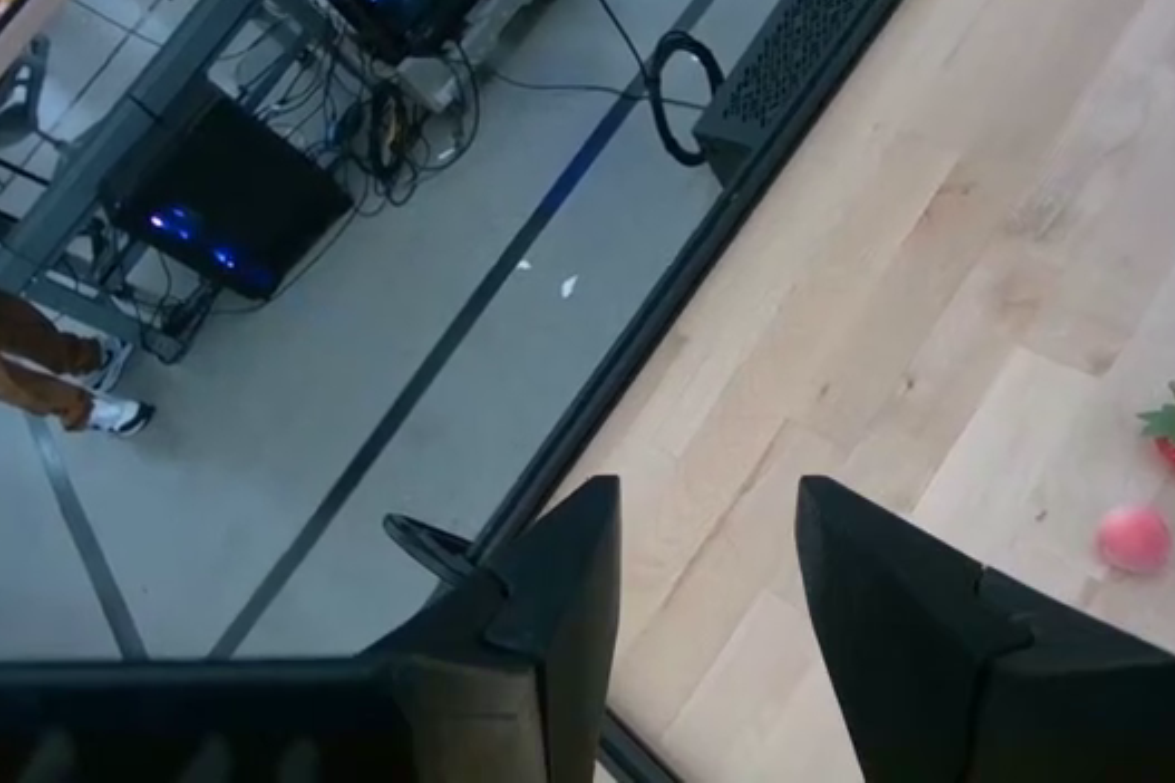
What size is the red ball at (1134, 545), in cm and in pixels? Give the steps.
Real span ~ 3.0 cm
Edge pixels: (1134, 507), (1134, 572)
Apparent span = 572 - 507 = 65 px
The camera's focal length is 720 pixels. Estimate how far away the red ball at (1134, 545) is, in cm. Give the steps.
Distance from the camera = focal length * real span / apparent span = 720 * 3.0 / 65 = 33.2 cm
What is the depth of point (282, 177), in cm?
213.7
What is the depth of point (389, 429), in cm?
184.8
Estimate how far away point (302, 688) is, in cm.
3.4
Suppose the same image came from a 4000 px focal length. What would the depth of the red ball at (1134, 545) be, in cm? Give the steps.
Distance from the camera = focal length * real span / apparent span = 4000 * 3.0 / 65 = 184.6 cm
